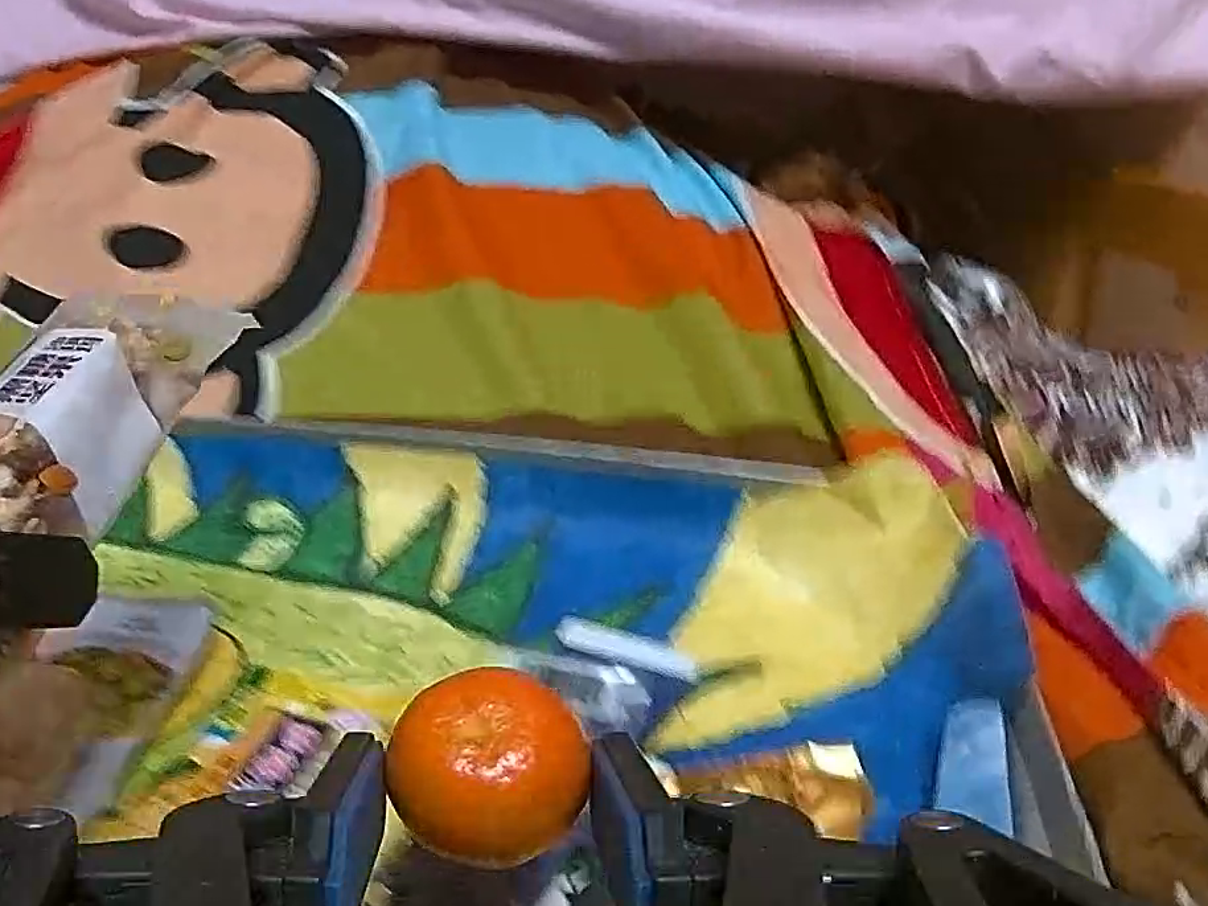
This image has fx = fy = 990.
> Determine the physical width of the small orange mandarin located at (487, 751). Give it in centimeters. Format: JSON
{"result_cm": 2.9}
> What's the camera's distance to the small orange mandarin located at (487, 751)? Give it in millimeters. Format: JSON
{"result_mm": 135}
